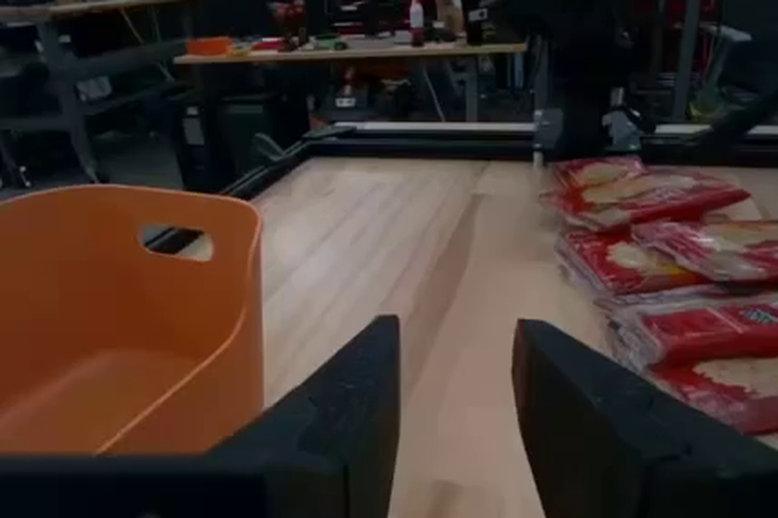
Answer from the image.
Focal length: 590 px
Estimate the left/right move needed to align the gripper with the popcorn bag at (742, 250).
[1] right by 23.6 cm
[2] left by 23.6 cm
[1] right by 23.6 cm

can u tell if the basket at (33, 338) is left or right of gripper
[1] left
[2] right
[1] left

Along the gripper's forward direction, how far do the fingertips have left to the basket at (33, 338)?
[1] 83.4 cm
[2] 43.6 cm
[3] 22.9 cm
[4] 12.0 cm
[3] 22.9 cm

What is the depth value of the popcorn bag at (742, 250)?
[1] 43.8 cm
[2] 111.8 cm
[3] 70.0 cm
[4] 27.5 cm
[1] 43.8 cm

